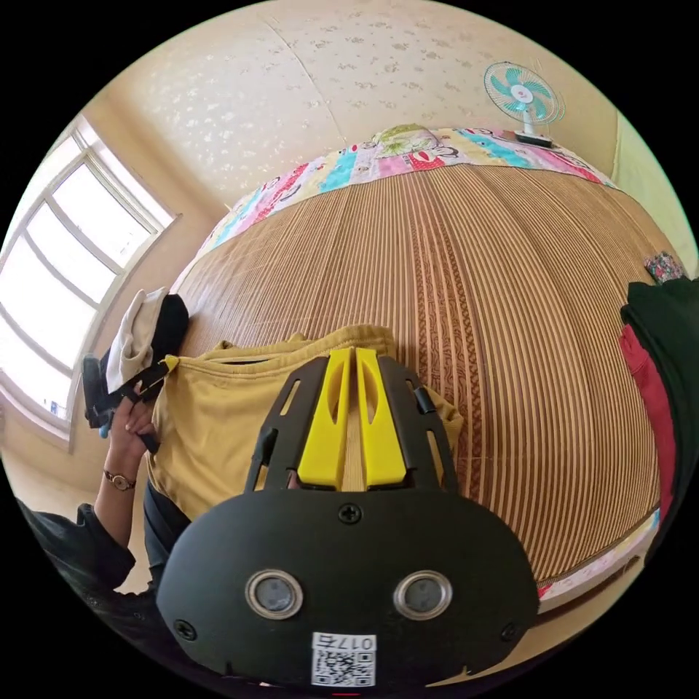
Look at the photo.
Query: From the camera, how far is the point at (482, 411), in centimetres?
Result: 18
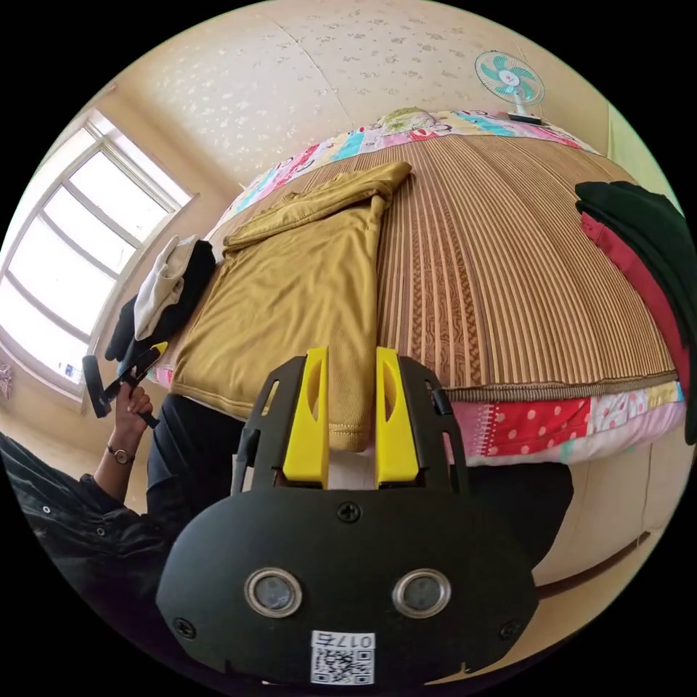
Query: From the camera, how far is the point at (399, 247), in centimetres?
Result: 28
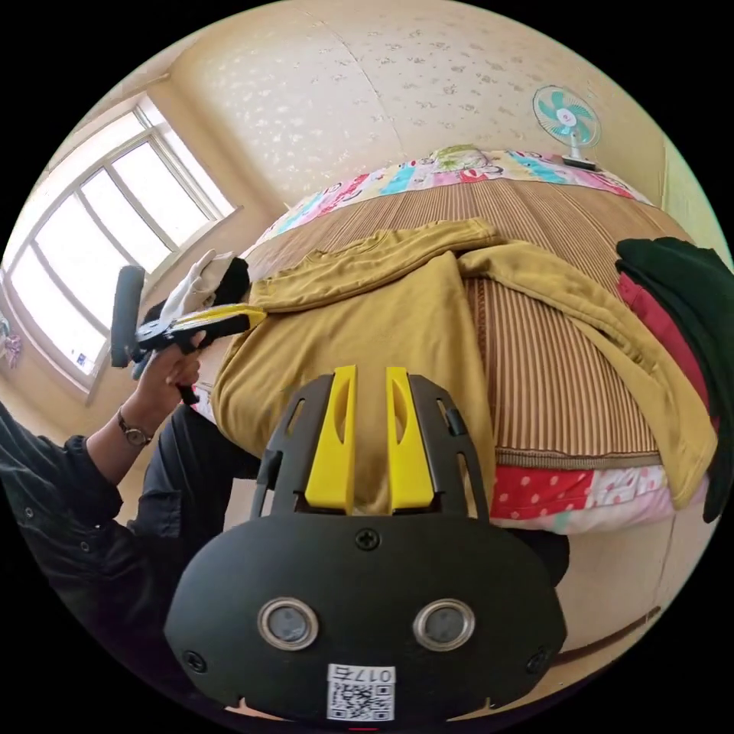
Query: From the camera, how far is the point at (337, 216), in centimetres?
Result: 76
